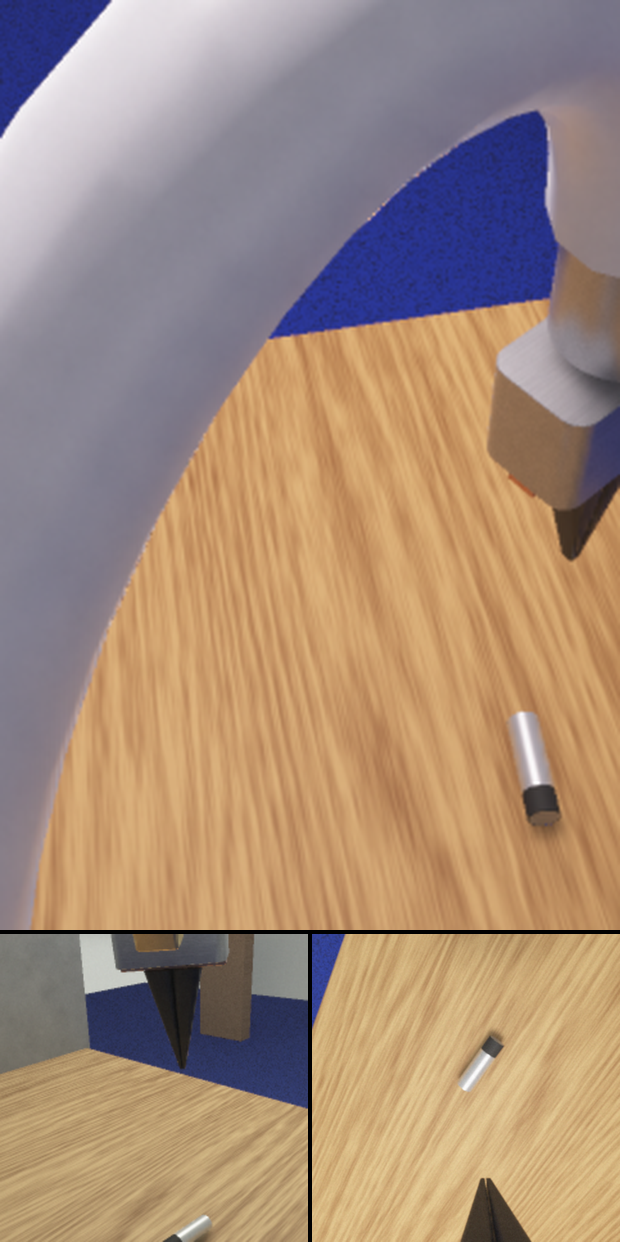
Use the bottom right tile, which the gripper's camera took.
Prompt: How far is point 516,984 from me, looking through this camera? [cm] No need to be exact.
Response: Approximately 34 cm.

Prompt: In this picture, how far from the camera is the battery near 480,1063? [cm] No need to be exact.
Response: Looks like 35 cm.

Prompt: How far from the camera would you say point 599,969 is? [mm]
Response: It's roughly 328 mm from the lens.

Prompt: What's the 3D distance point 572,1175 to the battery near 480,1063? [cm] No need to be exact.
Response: roughly 22 cm

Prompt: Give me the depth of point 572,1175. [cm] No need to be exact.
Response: Looks like 43 cm.

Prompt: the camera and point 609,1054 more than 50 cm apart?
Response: No

